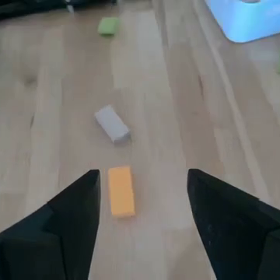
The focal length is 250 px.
What's the planar correction from the current tool axis to the orange block at (121, 191)? Measure in inches. Round it.

0 in left and 5 in down.

Is the tan block at (111, 123) to your left, gripper-wise? Return a boolean.

True

Along the approach direction, how far must the gripper still advance to reach the tan block at (111, 123)? Measure in inches. Round it.

11 in.

